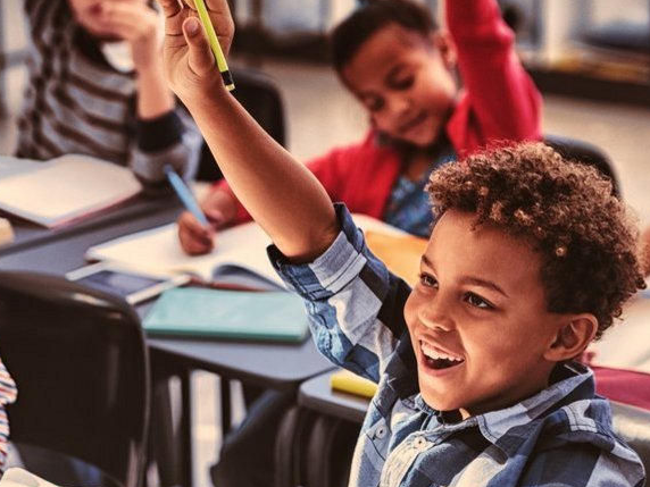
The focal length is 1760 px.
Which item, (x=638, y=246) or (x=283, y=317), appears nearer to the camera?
(x=638, y=246)

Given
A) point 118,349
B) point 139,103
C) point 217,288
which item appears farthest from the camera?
point 139,103

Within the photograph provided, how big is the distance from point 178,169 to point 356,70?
0.38 m

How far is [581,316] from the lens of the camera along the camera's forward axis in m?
1.41

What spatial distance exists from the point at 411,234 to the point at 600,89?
10.5ft

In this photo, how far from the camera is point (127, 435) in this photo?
2.05 meters

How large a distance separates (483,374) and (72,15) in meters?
1.83

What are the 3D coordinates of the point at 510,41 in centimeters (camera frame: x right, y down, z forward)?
(28, -30, 264)

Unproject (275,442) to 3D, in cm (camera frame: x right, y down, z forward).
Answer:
(-7, 27, 237)

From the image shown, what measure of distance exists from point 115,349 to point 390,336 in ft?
1.94

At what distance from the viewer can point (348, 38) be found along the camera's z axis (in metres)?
2.61

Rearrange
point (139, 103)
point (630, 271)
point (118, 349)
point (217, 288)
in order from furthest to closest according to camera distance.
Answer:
point (139, 103) → point (217, 288) → point (118, 349) → point (630, 271)

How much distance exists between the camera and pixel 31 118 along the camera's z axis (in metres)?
3.18

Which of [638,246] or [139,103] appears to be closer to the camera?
[638,246]

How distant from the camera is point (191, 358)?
216 centimetres

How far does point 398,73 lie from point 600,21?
3.38 m

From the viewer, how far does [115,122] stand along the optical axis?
2.97 m

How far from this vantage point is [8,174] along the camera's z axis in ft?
9.38

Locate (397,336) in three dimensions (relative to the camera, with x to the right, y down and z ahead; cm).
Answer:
(6, 8, 151)

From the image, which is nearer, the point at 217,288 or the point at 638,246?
the point at 638,246

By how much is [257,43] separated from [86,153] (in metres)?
3.55

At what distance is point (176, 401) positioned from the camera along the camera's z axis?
3.33 meters

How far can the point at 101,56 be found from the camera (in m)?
3.05
